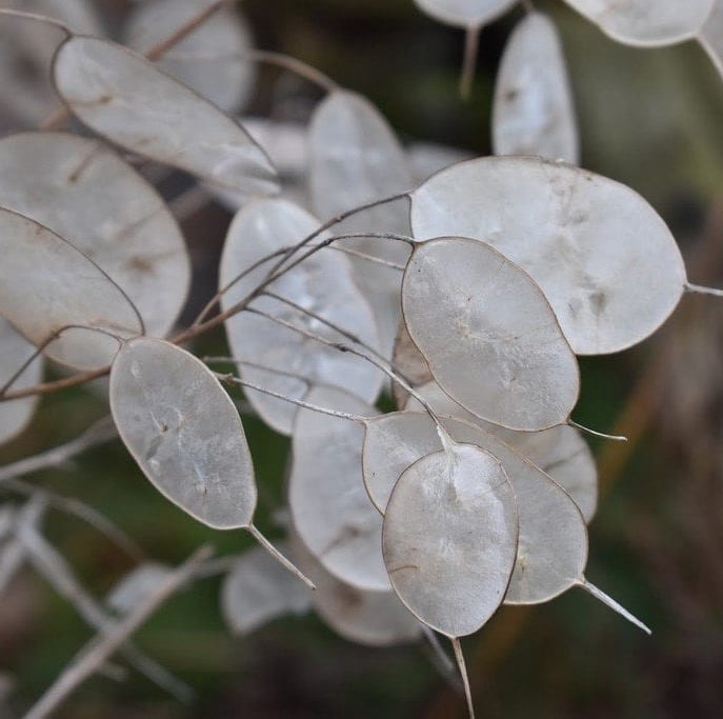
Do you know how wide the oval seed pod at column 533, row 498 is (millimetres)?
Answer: I'd estimate 20 mm.
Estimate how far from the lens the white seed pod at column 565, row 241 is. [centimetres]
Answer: Looks like 21.9 cm.
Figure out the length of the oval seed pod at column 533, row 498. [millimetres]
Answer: I'd guess 50 mm.
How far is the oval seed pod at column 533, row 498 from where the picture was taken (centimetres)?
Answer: Roughly 21.5 cm from the viewpoint.
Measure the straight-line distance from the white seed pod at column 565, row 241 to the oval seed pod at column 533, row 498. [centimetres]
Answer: The distance is about 3.8 cm.
